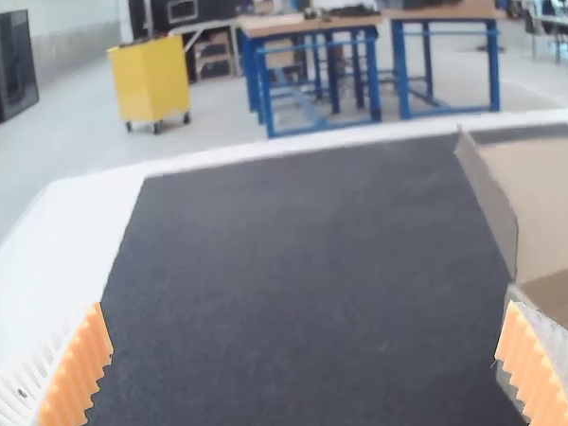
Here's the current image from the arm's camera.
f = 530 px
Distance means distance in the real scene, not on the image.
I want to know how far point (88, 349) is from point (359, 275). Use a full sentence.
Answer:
Measured point to point, point (88, 349) and point (359, 275) are 46.2 cm apart.
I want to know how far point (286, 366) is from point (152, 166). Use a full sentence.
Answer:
Measured point to point, point (286, 366) and point (152, 166) are 71.4 cm apart.
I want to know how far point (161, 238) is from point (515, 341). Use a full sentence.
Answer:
Measured point to point, point (161, 238) and point (515, 341) are 62.9 cm apart.
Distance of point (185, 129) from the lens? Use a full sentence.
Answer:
The z-distance from the camera to point (185, 129) is 446.5 cm.
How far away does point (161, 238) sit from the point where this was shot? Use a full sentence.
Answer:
The range from the camera to point (161, 238) is 70.1 cm.
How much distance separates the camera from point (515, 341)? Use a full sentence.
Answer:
The z-distance from the camera to point (515, 341) is 11.4 cm.
